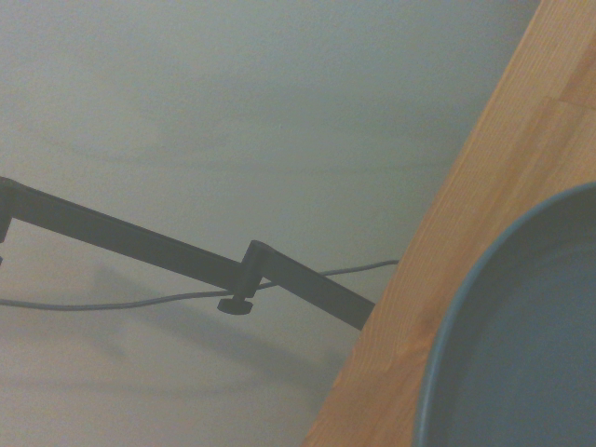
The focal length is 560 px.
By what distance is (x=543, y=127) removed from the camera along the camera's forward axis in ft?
1.211

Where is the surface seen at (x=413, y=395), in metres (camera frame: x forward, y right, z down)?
(0.387, 0.078, 0.117)

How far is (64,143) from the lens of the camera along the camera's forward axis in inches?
22.50

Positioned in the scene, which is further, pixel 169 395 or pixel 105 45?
pixel 169 395

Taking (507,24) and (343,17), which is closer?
(343,17)

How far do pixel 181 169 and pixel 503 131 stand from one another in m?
0.364

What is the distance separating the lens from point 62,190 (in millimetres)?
586

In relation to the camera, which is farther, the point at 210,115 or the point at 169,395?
the point at 169,395

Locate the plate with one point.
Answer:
(526, 354)

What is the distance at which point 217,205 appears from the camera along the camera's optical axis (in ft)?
2.188

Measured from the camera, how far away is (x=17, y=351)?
25.37 inches

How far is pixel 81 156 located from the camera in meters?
0.583

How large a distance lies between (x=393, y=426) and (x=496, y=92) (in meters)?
0.246

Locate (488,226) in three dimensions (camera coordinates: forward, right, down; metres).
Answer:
(0.379, 0.127, 0.002)

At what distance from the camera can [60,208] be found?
484 millimetres

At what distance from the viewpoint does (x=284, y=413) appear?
2.816ft

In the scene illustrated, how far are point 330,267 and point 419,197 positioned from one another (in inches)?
6.40

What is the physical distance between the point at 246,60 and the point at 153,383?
1.389 ft
